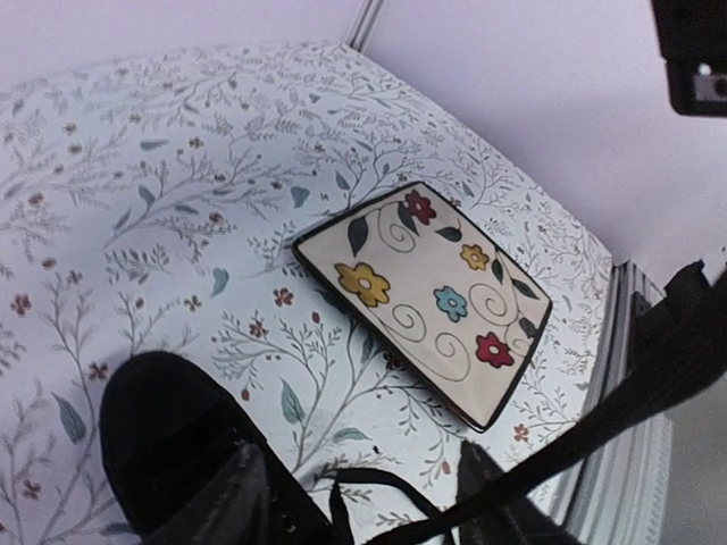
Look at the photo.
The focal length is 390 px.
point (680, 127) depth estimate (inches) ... 18.3
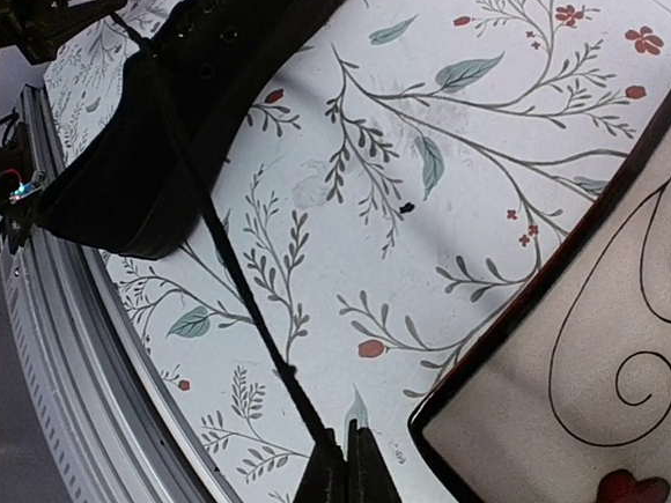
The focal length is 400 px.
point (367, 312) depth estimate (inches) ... 5.9
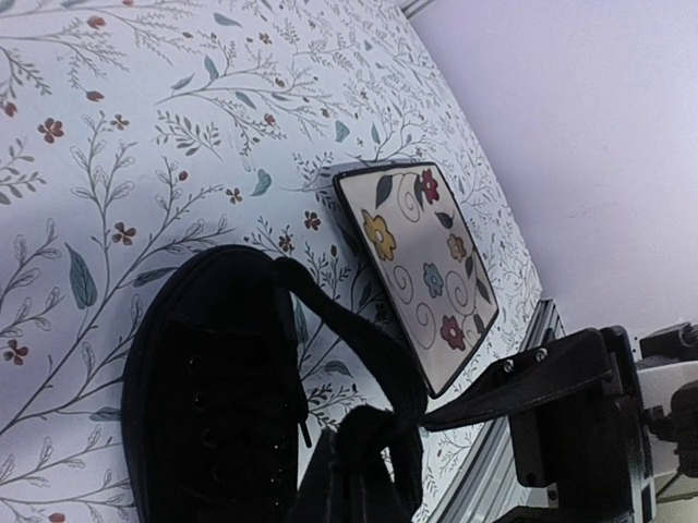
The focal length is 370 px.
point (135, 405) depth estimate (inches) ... 5.4
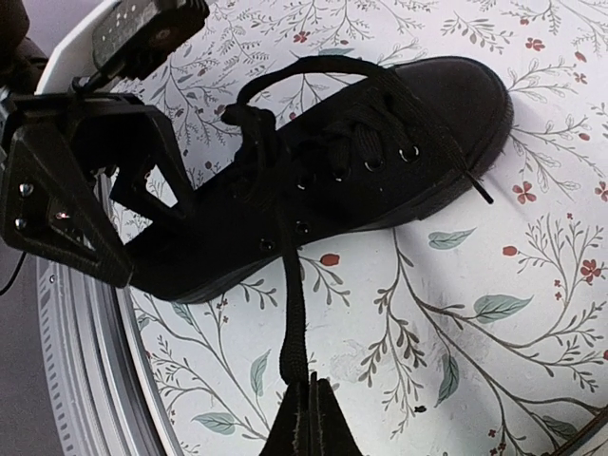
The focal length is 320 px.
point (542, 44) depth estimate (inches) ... 6.9
